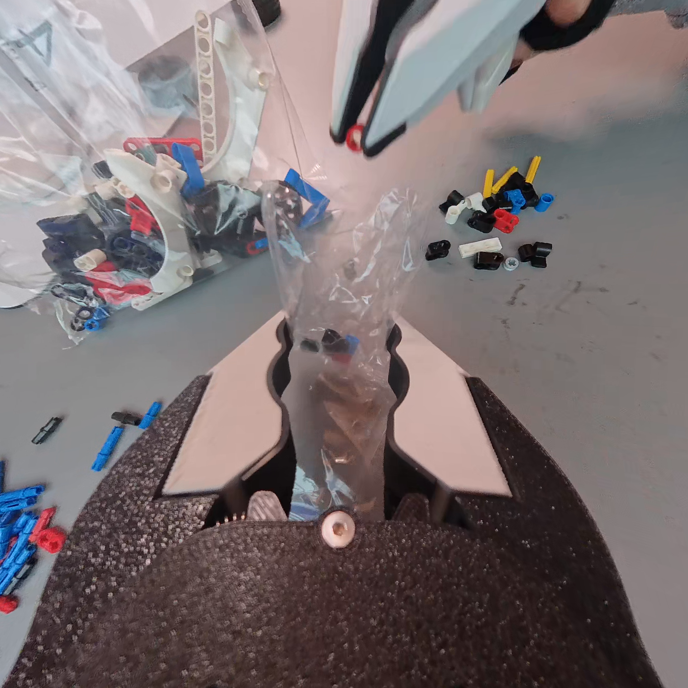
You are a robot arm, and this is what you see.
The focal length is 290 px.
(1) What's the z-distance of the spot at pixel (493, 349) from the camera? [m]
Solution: Roughly 0.162 m
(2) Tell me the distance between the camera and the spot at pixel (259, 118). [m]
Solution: Roughly 0.161 m
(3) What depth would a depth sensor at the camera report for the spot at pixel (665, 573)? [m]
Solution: Roughly 0.125 m
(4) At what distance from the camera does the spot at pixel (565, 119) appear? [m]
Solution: Roughly 0.202 m
